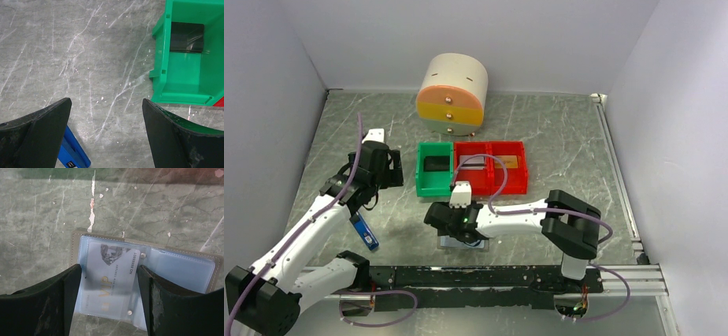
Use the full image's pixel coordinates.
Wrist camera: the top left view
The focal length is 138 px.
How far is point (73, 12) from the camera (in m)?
0.298
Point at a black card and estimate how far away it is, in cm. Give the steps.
Pixel: (186, 37)
Endpoints: (185, 52), (188, 23)
Span in pixels = sqrt((188 - 185)^2 + (52 - 23)^2) = 29 px
Actual span ≈ 5.9 cm
Depth = focal length * actual span / span in pixels = 138 * 5.9 / 29 = 28.1 cm
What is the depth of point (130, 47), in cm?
29.7
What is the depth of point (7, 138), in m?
0.063
